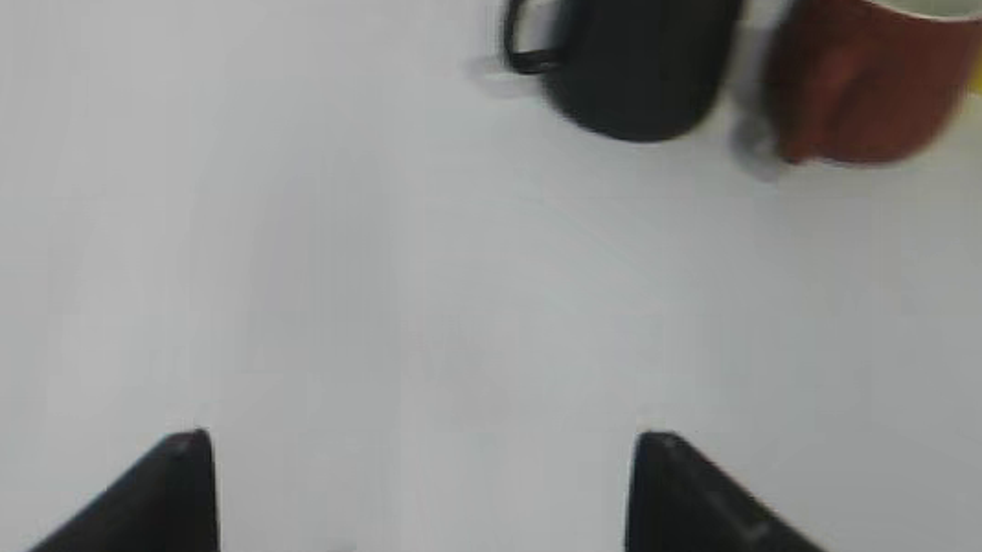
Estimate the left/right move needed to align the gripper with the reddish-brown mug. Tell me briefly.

Should be 0.197 m right.

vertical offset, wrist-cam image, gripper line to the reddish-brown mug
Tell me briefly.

Approximately 0.014 m up.

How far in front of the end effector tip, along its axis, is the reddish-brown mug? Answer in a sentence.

It's 0.296 m.

